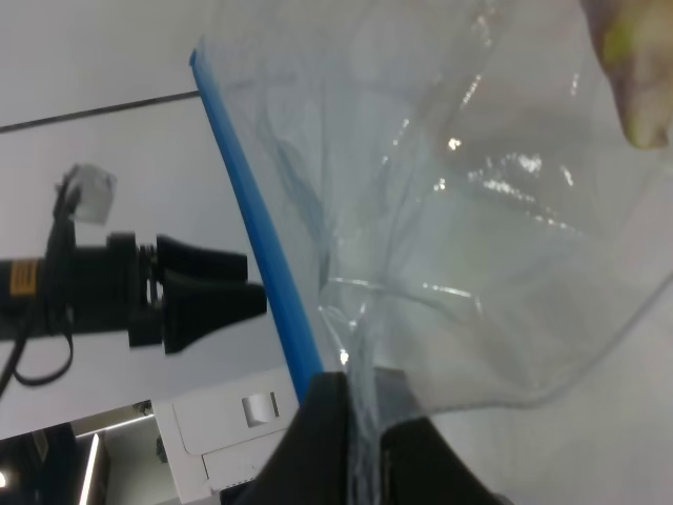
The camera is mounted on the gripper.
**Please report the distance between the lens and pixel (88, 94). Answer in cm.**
61.7

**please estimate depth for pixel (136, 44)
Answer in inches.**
23.8

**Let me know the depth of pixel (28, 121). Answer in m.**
0.613

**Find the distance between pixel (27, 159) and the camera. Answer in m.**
0.635

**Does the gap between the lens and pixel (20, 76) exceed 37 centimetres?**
Yep

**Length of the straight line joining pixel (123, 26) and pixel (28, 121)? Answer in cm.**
12.8

